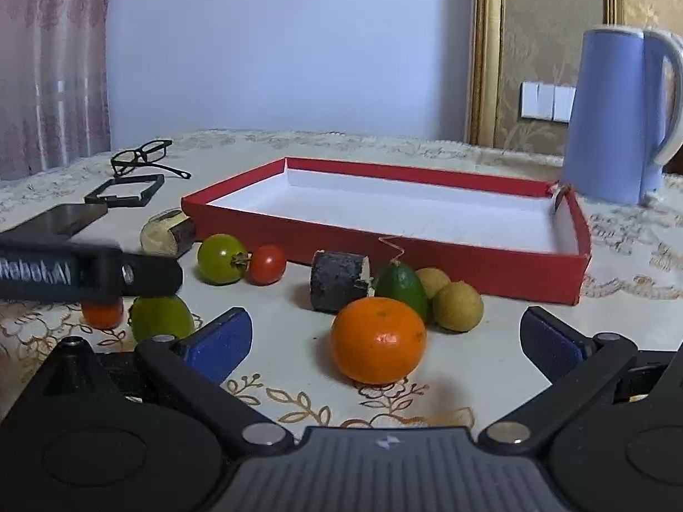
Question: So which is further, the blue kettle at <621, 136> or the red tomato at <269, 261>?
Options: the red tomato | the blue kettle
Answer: the blue kettle

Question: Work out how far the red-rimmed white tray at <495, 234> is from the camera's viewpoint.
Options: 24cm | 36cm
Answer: 36cm

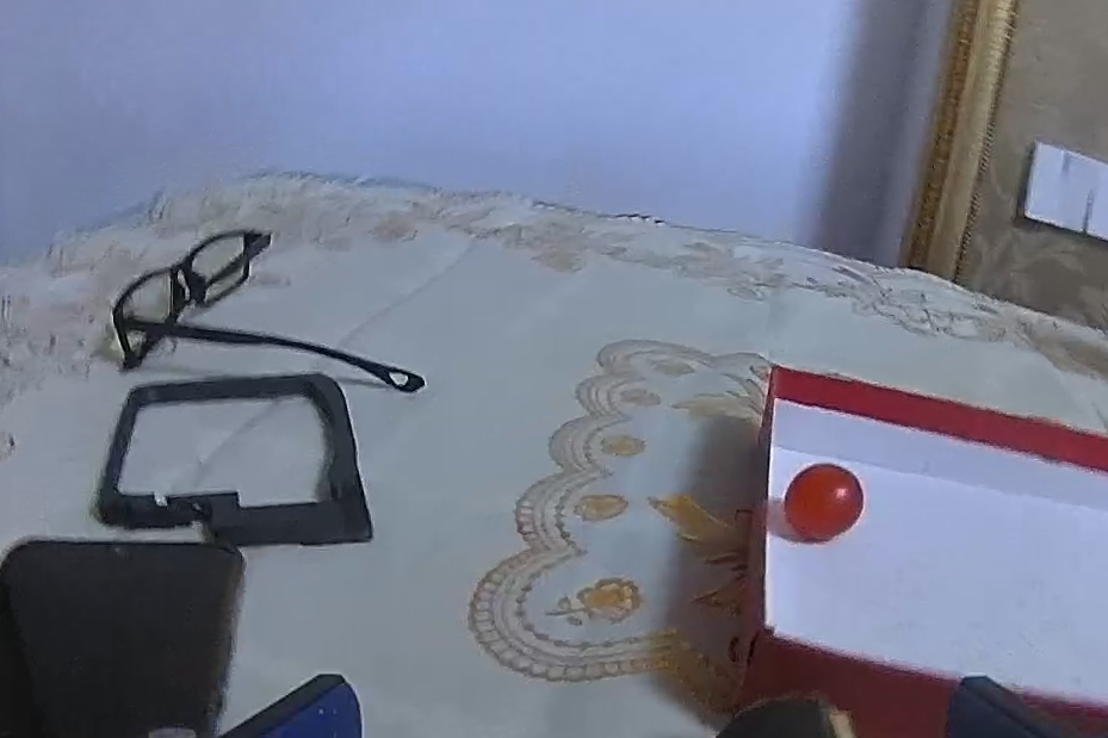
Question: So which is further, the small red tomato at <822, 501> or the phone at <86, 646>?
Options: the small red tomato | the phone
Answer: the small red tomato

